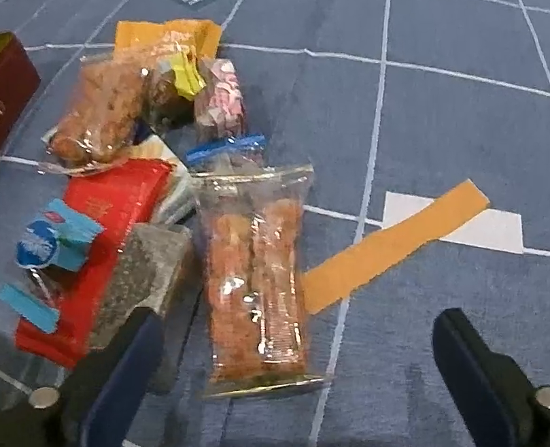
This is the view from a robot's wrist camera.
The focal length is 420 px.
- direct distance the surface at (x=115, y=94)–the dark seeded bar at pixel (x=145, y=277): 11.5 centimetres.
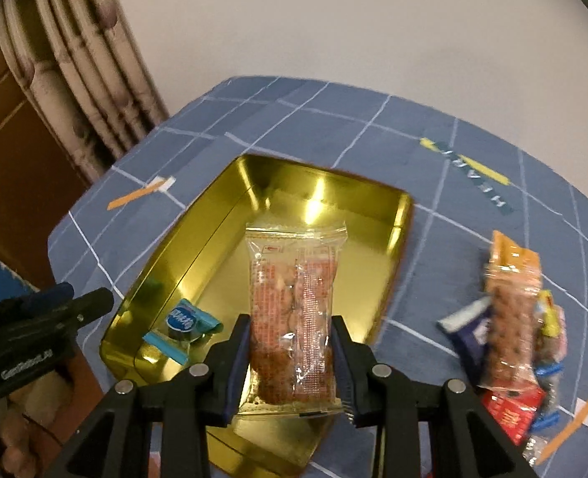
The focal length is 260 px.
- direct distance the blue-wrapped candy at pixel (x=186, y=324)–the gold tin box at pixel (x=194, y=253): 7.7 centimetres.
